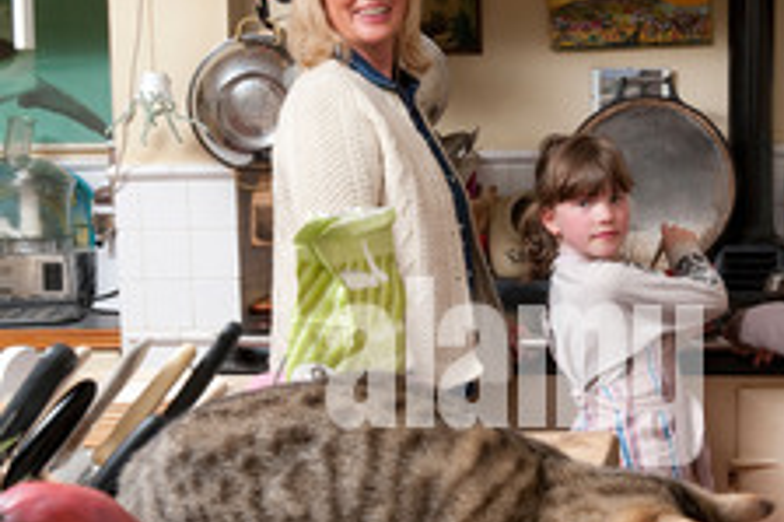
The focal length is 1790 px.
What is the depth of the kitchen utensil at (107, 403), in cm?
156.3
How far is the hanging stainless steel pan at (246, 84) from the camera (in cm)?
402.0
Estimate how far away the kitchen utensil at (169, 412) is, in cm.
159.5
